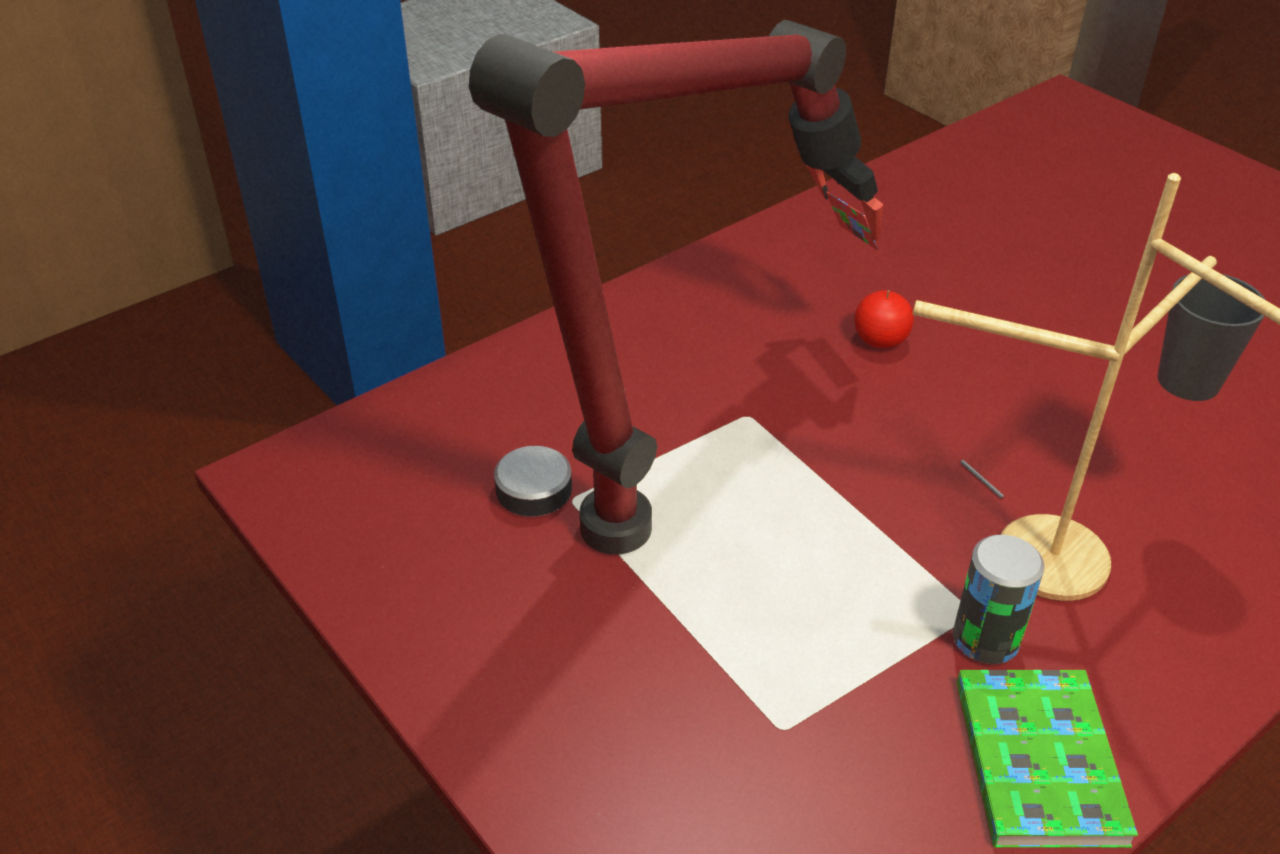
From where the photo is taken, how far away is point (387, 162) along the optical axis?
2.389m

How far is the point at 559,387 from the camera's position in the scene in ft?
5.163

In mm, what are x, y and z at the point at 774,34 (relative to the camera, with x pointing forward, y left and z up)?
(1324, -139, 405)

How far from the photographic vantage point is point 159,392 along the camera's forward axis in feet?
9.244

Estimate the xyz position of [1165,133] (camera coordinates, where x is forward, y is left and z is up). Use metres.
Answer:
(2.042, -0.836, 0.467)

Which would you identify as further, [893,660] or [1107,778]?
[893,660]

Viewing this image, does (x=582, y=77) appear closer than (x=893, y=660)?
Yes

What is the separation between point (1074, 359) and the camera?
1.615 meters

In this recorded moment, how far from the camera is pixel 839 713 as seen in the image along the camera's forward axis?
121.7 cm

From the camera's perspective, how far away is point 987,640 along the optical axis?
123.2 cm

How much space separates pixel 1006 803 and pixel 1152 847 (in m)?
1.054

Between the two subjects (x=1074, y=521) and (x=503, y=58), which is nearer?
(x=503, y=58)

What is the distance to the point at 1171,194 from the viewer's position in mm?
1057

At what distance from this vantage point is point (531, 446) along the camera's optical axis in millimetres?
1443

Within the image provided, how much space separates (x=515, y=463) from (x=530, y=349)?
0.250 meters

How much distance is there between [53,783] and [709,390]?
131.7 cm

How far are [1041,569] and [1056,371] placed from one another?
0.477 m
